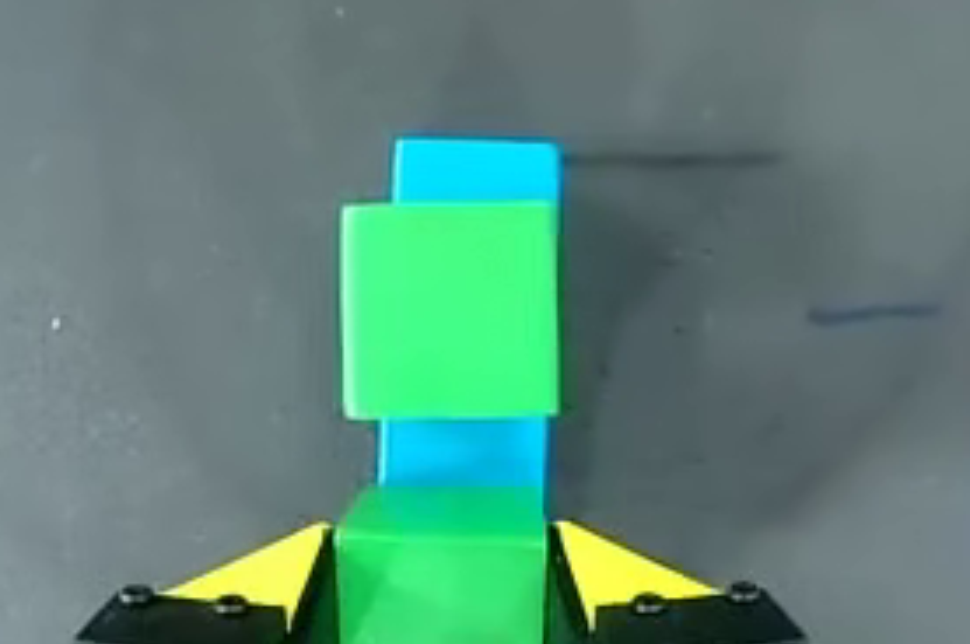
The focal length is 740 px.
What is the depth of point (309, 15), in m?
0.165
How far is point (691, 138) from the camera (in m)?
0.160
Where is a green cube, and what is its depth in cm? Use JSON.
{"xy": [449, 281], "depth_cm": 10.1}
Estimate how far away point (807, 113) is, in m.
0.159
